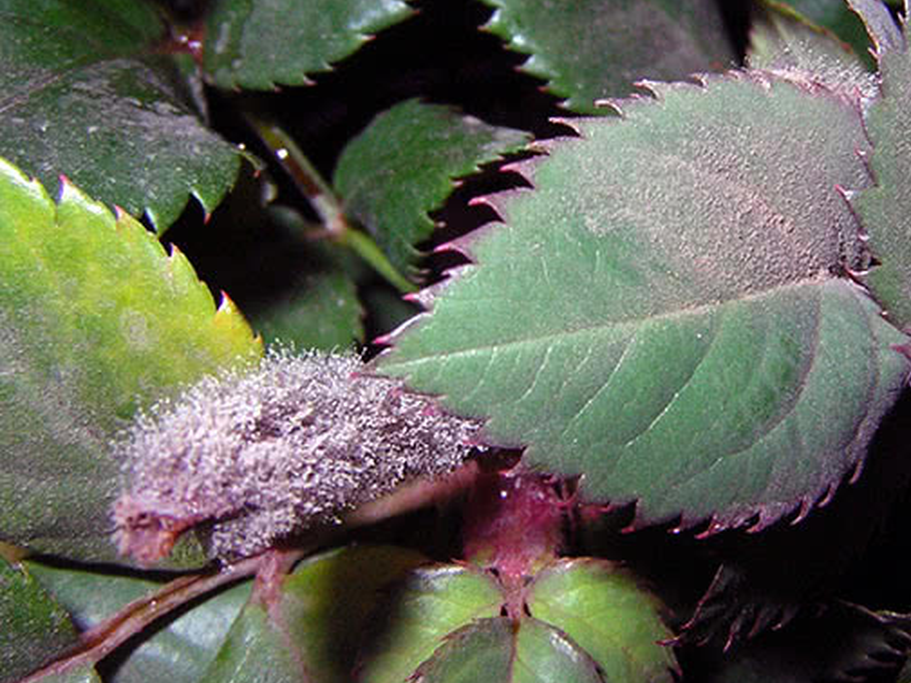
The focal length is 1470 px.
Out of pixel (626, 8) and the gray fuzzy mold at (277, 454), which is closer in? gray fuzzy mold at (277, 454)
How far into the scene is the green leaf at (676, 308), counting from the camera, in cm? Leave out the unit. 9.5
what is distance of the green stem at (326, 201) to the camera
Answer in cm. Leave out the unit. 14.1
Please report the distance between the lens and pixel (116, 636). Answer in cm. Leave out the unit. 11.2
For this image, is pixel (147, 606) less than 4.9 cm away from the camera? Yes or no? no
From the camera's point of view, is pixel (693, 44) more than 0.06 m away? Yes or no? yes
